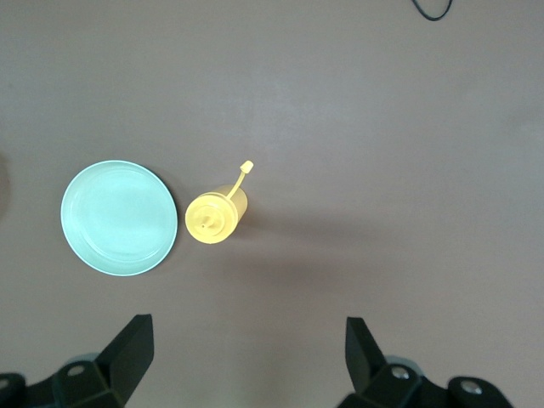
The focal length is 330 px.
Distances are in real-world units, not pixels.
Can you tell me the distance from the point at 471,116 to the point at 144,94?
54.5cm

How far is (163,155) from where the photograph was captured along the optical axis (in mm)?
559

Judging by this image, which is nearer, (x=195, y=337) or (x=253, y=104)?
(x=253, y=104)

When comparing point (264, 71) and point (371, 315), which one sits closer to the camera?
point (264, 71)

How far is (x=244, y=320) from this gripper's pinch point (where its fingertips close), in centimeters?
46.2

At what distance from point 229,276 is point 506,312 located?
0.504 meters

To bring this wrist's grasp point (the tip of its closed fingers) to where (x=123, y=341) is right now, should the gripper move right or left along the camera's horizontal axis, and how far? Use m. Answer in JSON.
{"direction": "left", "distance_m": 0.046}

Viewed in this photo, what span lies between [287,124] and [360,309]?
1.157 feet

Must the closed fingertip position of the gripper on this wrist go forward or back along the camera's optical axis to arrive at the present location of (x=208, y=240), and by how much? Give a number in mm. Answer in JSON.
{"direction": "forward", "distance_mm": 238}

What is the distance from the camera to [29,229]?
1.910 feet

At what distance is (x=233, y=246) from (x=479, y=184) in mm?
437

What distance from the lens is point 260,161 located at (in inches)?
21.96

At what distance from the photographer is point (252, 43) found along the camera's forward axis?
0.531 meters

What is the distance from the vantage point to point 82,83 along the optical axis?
0.544 m

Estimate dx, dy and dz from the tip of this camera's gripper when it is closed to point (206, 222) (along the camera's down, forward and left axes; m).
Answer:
(-0.039, 0.236, 0.072)

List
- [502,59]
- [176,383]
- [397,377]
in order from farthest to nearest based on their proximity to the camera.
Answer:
[176,383], [502,59], [397,377]

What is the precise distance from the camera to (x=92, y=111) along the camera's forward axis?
55.1 centimetres

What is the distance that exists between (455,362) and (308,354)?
27.2 cm

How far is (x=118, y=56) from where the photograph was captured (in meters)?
0.537

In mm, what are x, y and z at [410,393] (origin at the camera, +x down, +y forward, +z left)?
(55, 94, -40)

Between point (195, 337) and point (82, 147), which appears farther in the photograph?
point (195, 337)

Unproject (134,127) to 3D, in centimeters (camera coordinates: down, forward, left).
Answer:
(-13.1, 55.3, 23.5)

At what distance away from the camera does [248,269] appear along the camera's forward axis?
585mm

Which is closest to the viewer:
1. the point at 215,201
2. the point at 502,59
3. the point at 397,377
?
the point at 397,377

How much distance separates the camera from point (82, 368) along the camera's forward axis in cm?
10.7

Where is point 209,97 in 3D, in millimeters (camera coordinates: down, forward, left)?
(-179, 544, 107)

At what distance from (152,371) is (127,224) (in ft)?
0.940
